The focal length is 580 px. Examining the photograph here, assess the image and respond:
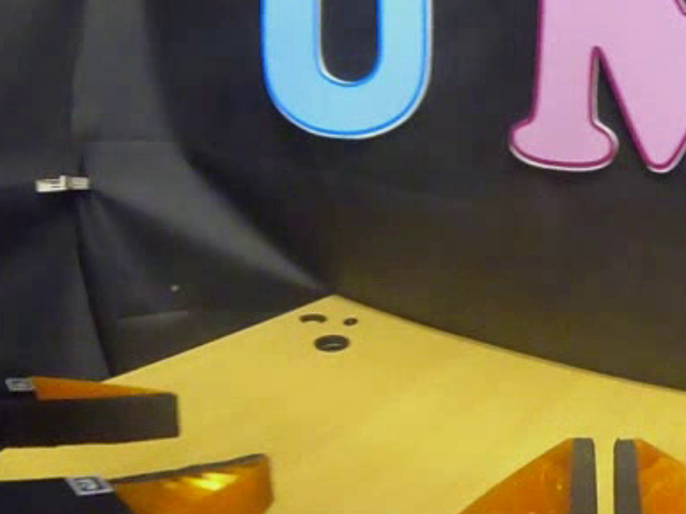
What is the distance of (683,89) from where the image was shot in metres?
0.415

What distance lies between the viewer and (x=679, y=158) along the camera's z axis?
0.448 m

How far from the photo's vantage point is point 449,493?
1.733ft

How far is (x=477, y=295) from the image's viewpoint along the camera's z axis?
2.517ft

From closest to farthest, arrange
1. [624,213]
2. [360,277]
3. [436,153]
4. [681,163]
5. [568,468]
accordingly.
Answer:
[568,468], [681,163], [624,213], [436,153], [360,277]

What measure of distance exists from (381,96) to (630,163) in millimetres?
311

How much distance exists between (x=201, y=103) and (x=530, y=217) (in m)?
0.624

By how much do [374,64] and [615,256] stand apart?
38.0 cm

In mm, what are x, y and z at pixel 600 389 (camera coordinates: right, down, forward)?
(319, 203, 668)

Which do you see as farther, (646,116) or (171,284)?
(171,284)

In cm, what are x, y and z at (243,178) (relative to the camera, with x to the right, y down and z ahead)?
(-17.4, -14.1, 94.9)

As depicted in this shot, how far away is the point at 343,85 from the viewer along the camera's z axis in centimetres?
69.5

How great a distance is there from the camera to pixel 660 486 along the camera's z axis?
0.346 ft

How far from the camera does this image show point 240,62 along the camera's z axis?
0.818 metres

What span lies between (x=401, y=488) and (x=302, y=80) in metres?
0.569

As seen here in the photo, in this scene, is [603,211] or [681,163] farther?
[603,211]

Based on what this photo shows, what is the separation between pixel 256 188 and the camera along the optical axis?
941 millimetres

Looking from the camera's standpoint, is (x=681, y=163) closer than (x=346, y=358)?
Yes

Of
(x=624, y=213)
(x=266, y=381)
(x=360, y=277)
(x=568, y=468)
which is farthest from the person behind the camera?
(x=360, y=277)

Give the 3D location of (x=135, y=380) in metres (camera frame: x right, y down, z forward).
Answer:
(-0.337, 0.207, 0.813)

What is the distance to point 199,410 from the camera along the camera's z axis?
72.9 cm

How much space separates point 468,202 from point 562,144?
15.9 centimetres

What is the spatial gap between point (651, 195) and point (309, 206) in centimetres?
52.3
